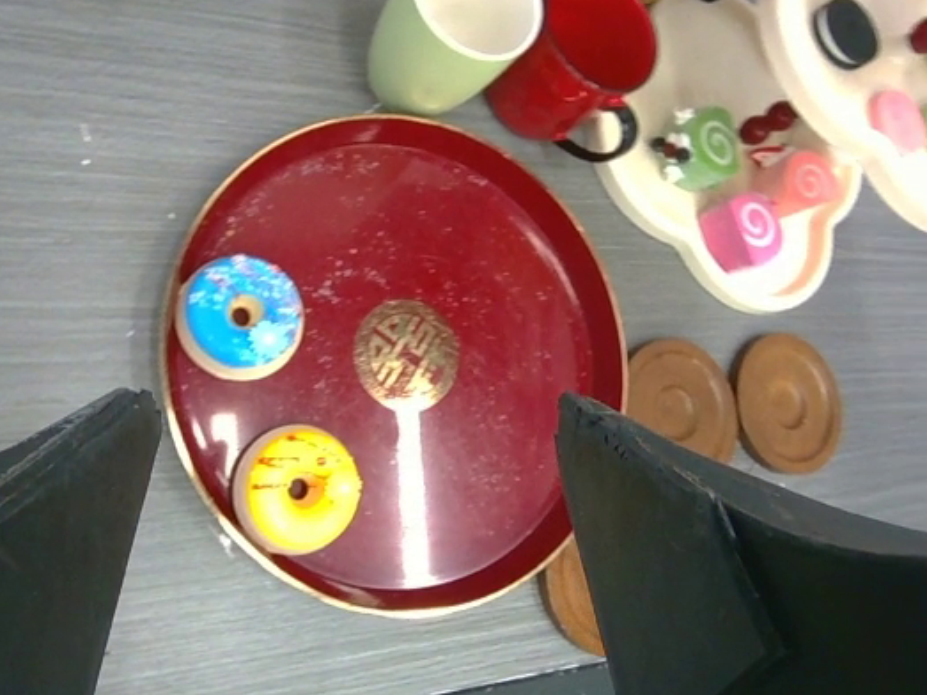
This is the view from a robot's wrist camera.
Which side of the red tray at column 509, row 298 is the yellow donut at column 298, row 488 on in the image, left or right? Format: JSON
=> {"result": "left"}
If the goal is clearance from the blue donut at column 240, row 318, is the correct sideways move for the gripper right or left? Format: JSON
=> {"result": "right"}
in the photo, does the red tray at column 509, row 298 have to go down or up to get to the yellow donut at column 298, row 488? Format: JSON
=> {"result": "down"}
In the image, is the blue donut at column 240, row 318 down or up with respect to the yellow donut at column 298, row 488? Format: JSON
=> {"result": "up"}
